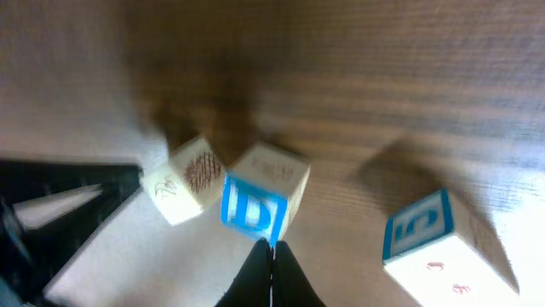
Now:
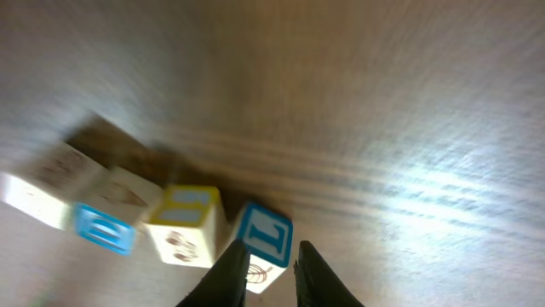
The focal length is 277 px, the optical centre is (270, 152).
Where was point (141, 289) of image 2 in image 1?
[193, 283]
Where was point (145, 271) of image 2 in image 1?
[195, 260]
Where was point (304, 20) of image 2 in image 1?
out of view
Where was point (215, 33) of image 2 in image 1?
out of view
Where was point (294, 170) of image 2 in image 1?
[345, 115]
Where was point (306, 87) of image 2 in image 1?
out of view
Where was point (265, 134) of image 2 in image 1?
[307, 68]
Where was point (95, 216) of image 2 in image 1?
moved
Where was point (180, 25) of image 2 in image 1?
out of view
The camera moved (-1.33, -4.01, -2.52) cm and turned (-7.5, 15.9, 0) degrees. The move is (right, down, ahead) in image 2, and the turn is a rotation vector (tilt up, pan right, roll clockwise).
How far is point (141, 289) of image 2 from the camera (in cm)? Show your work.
In image 1: (193, 283)
Lens distortion: small
Without the rotation = (193, 283) rotated by (7.5, -15.9, 0) degrees = (108, 254)
Parallax in y = 254 - 289 = -35 px
Pixels from centre = 254 - 152 = 102 px
Depth = (focal length * move down - pixels from centre * move ahead) / parallax = (277 * (-4.01) - 102 * (-2.52)) / (-35) = (-1110.77 - (-257.04)) / (-35) = -853.73 / (-35) = 24.4 cm
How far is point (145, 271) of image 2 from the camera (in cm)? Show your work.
In image 1: (195, 260)
Lens distortion: small
Without the rotation = (195, 260) rotated by (7.5, -15.9, 0) degrees = (109, 230)
Parallax in y = 230 - 271 = -41 px
Pixels from centre = 230 - 152 = 78 px
Depth = (focal length * move down - pixels from centre * move ahead) / parallax = (277 * (-4.01) - 78 * (-2.52)) / (-41) = (-1110.77 - (-196.56)) / (-41) = -914.21 / (-41) = 22.3 cm
